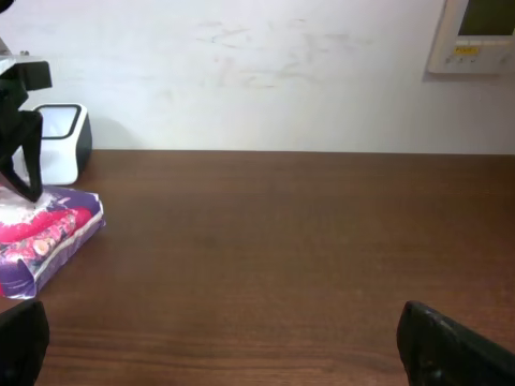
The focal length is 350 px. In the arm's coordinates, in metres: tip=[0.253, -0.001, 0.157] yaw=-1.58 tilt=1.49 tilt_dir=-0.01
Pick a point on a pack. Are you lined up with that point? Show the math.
Pack: pixel (8, 241)
Spot straight below the gripper: below the picture
Gap right in the picture ≈ -0.189 m
Gap up in the picture ≈ 0.177 m
Picture right, in the arm's axes = (cos(yaw), sin(yaw)) = (cos(-1.58), sin(-1.58)) = (-0.009, -1.000)
Picture up, in the arm's axes = (-sin(yaw), cos(yaw)) = (1.000, -0.009)
Move = gap right × picture right + gap up × picture up = -0.189 × (-0.009, -1.000) + 0.177 × (1.000, -0.009) = (0.179, 0.187) m
Target = tip + move = (0.253, -0.001) + (0.179, 0.187) = (0.432, 0.186) m
Distance to move = √(0.179² + 0.187²) = 0.259 m
Lined up (within 0.02 m)? 0.259 ≥ 0.02, so no
